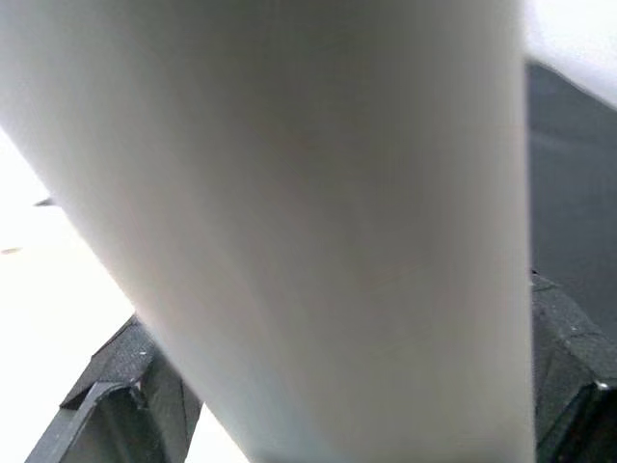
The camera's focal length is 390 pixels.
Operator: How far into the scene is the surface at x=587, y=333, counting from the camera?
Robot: ~6.5 cm
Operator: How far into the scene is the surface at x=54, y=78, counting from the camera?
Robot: ~4.7 cm
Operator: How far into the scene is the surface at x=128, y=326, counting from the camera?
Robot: ~7.1 cm
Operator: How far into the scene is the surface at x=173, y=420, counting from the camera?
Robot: ~6.7 cm
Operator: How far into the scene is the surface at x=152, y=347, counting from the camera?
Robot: ~6.6 cm
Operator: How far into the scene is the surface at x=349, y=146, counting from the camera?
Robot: ~4.5 cm
